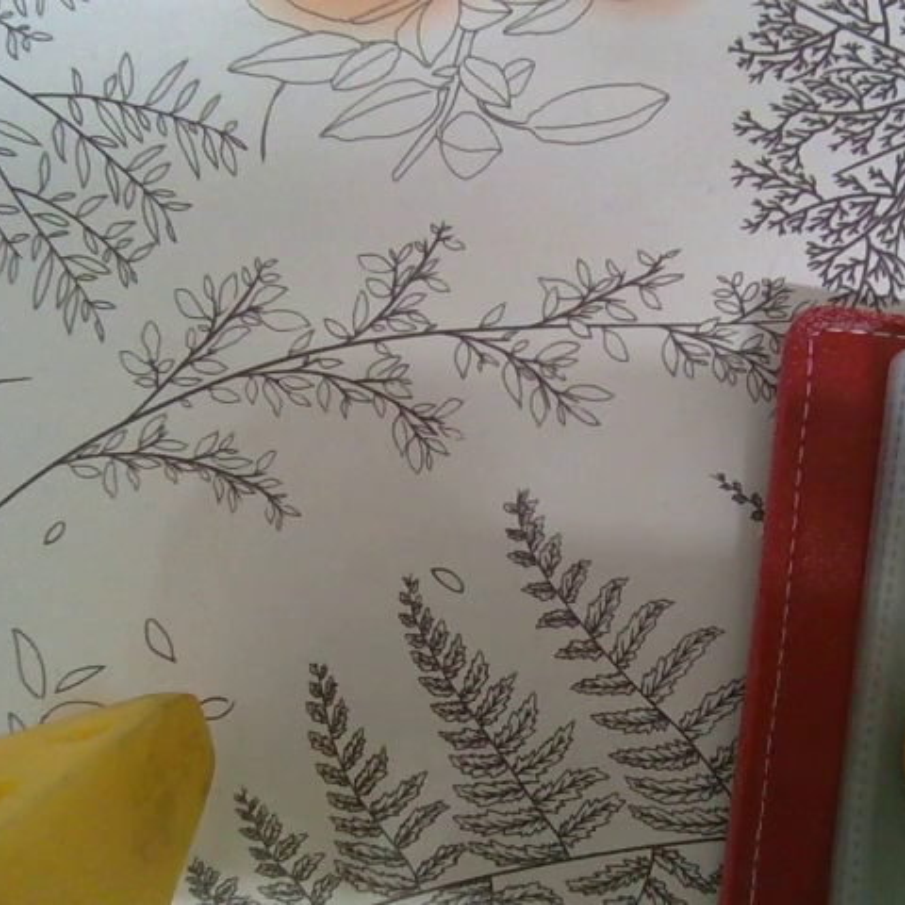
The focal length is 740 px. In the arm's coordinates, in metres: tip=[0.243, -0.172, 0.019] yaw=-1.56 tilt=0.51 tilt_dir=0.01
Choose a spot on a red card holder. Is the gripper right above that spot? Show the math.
Red card holder: at (841, 349)
Going straight down, the gripper lands at: (570, 702)
Error right in the image ≈ 0.037 m
Error up in the image ≈ 0.047 m
Image right, in the arm's axes = (cos(yaw), sin(yaw)) = (cos(-1.56), sin(-1.56)) = (0.011, -1.000)
Image up, in the arm's axes = (-sin(yaw), cos(yaw)) = (1.000, 0.011)
Move = error right · image right + error up · image up = 0.037 · (0.011, -1.000) + 0.047 · (1.000, 0.011) = (0.047, -0.036) m
Target = tip + move = (0.243, -0.172) + (0.047, -0.036) = (0.290, -0.208) m
Distance to move = √(0.047² + (-0.036)²) = 0.059 m
Lined up (within 0.02 m)? 0.059 ≥ 0.02, so no
